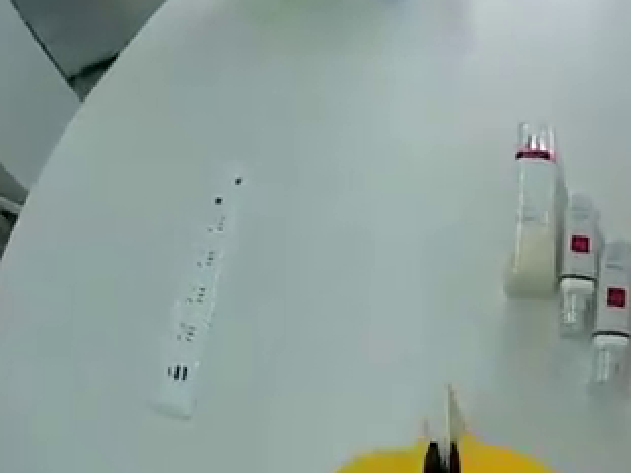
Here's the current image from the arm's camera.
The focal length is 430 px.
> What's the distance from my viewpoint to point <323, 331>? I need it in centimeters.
Roughly 36.6 centimeters from the viewpoint.
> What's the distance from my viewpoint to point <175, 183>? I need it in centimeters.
Roughly 55.3 centimeters from the viewpoint.
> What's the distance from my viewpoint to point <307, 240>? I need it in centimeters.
Roughly 42.2 centimeters from the viewpoint.
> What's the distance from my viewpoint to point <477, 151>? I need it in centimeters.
Roughly 40.2 centimeters from the viewpoint.
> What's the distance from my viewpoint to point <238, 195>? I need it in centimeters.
Roughly 49.2 centimeters from the viewpoint.
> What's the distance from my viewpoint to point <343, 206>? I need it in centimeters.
Roughly 42.7 centimeters from the viewpoint.
